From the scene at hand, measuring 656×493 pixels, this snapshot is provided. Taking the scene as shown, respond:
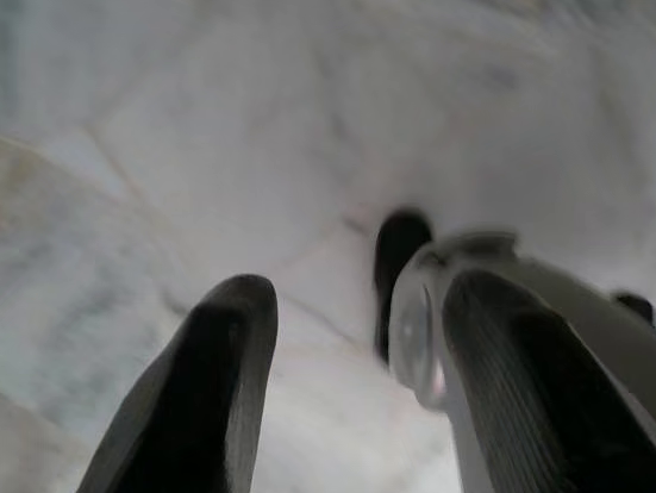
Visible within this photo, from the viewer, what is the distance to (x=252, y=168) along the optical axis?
64.4cm

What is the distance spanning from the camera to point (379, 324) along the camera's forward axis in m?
0.635

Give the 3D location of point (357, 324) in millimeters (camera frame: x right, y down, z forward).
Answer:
(38, 104, 643)

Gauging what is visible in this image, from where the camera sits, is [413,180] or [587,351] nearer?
[587,351]

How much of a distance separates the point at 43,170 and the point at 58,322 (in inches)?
8.40

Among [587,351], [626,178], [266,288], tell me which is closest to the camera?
[587,351]

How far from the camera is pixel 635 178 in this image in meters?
0.618

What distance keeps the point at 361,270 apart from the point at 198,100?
0.313 meters

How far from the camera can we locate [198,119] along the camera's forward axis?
648 mm

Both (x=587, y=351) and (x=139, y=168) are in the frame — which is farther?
(x=139, y=168)

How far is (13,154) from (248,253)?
1.191ft

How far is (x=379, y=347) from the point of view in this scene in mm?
640

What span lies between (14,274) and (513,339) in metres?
0.772

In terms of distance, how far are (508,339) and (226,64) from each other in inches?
25.30

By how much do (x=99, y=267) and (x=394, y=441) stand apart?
47.0 centimetres

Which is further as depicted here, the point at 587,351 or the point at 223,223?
the point at 223,223

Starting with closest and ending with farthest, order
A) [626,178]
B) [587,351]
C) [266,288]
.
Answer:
[587,351] < [266,288] < [626,178]

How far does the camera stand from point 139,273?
26.12 inches

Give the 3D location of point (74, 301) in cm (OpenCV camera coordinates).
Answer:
(-35.8, 7.8, 67.5)

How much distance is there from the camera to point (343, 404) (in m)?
0.648

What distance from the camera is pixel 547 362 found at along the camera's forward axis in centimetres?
6.7

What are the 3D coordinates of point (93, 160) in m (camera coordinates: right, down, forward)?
(-0.323, -0.118, 0.664)

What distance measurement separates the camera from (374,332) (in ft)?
2.110
